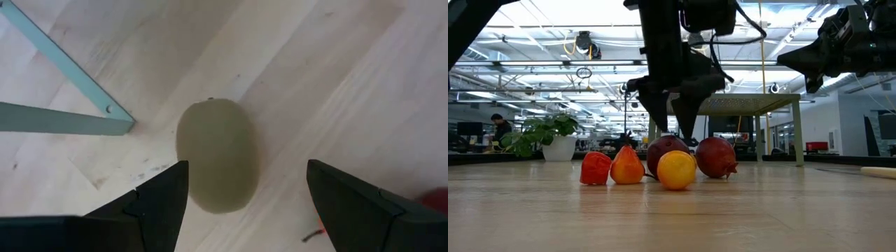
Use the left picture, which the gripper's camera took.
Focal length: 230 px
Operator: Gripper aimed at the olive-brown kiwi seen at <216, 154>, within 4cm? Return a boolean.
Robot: True
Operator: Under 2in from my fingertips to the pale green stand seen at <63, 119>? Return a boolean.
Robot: False
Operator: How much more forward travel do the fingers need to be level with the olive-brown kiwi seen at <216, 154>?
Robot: 40mm.
